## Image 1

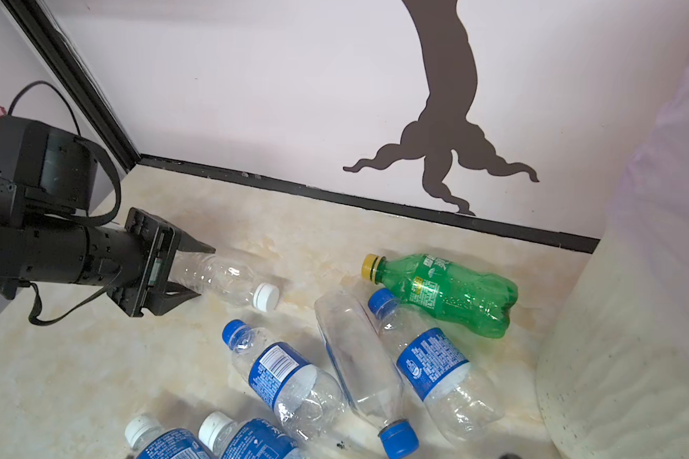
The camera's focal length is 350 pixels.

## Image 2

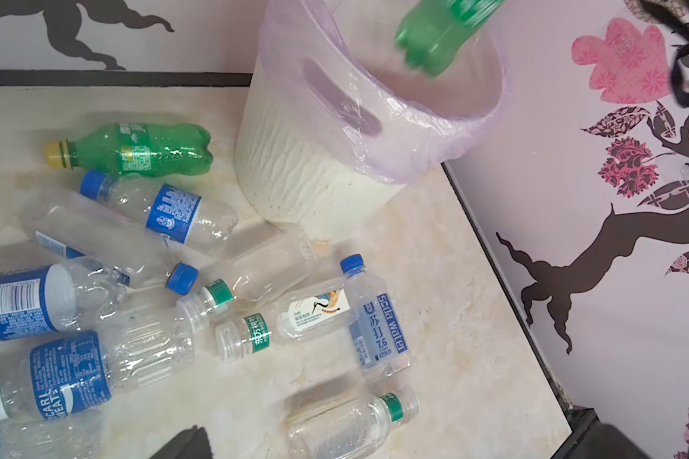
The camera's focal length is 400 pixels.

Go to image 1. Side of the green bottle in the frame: right.
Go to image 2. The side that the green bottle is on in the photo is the left.
